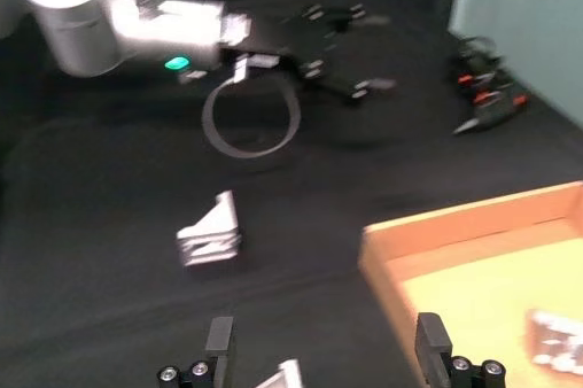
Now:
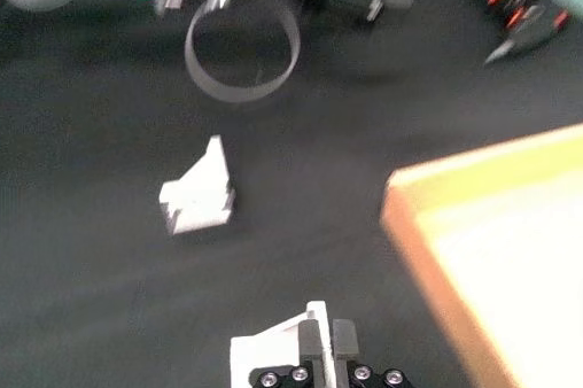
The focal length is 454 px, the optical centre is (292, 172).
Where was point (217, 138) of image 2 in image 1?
[227, 193]
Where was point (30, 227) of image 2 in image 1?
[67, 257]
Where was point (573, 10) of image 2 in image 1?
[533, 90]
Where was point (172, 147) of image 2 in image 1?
[188, 195]
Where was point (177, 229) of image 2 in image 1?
[191, 261]
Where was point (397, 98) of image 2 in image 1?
[379, 161]
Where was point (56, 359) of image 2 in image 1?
[89, 365]
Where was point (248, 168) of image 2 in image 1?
[251, 215]
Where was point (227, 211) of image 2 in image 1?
[234, 251]
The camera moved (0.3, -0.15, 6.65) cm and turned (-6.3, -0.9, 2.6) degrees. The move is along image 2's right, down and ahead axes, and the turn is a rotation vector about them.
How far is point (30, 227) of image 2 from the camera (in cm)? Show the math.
Match in image 1: (67, 257)
Lens distortion: small
Without the rotation = (67, 257) rotated by (6.3, 0.9, -2.6) degrees = (82, 215)
Parallax in x = 82 − 30 = 52 px
Pixels from centre = 82 − 292 = -210 px
Depth = (focal length × move right − pixels from centre × move ahead) / parallax = (454 × 0.3 − (-210) × 6.65) / 52 = (136.2 − (-1396.5)) / 52 = 1532.7 / 52 = 29.5 cm
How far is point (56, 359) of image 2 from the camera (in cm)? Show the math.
Match in image 1: (89, 365)
Lens distortion: small
Without the rotation = (89, 365) rotated by (6.3, 0.9, -2.6) degrees = (113, 316)
Parallax in x = 113 − 56 = 57 px
Pixels from centre = 113 − 292 = -179 px
Depth = (focal length × move right − pixels from centre × move ahead) / parallax = (454 × 0.3 − (-179) × 6.65) / 57 = (136.2 − (-1190.35)) / 57 = 1326.55 / 57 = 23.3 cm
